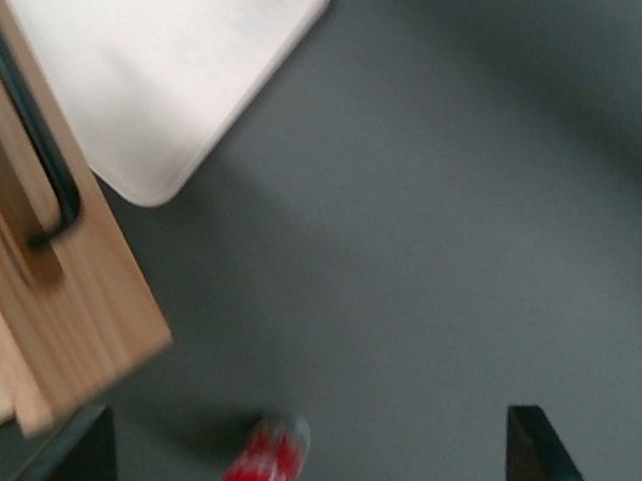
How far is the spot at pixel (75, 388) from where the picture was taken (centimetres)?
=> 26.8 cm
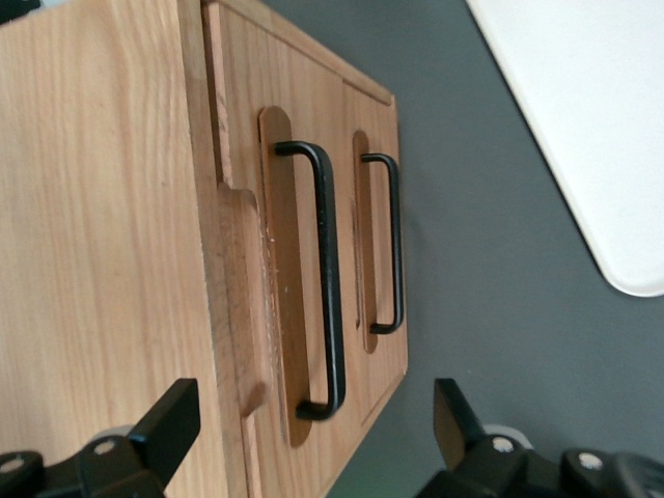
How far is the spot at pixel (593, 280) from where the picture was taken (centimetres)?
=> 41.7 cm
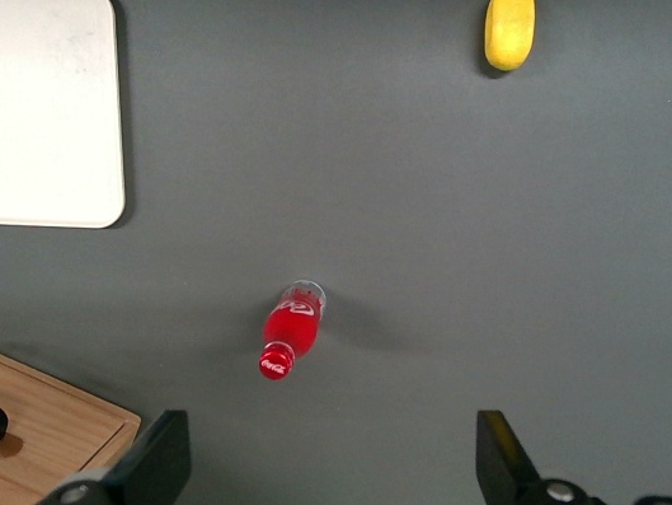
How far is the spot at pixel (263, 5) from where the picture was taken (centimetres)?
=> 54.1 cm
